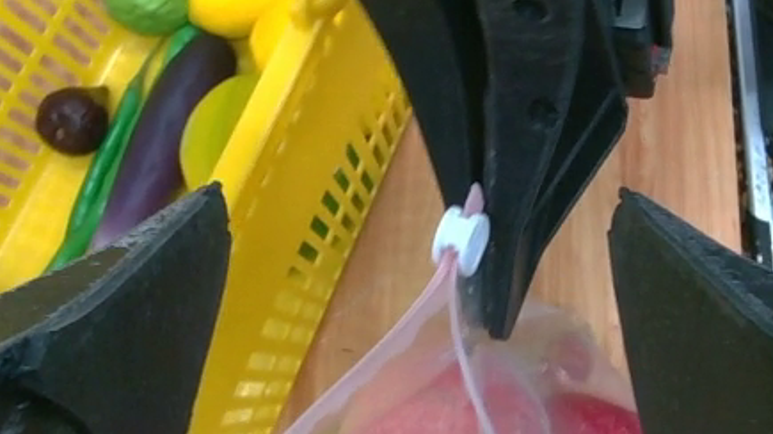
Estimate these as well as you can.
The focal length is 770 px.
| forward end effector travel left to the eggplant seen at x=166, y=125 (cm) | 24.0 |
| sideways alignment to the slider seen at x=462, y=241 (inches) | 0.4 to the right |
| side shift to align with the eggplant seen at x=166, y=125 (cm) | 17.6 to the left |
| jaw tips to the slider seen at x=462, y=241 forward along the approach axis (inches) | 0.6 |
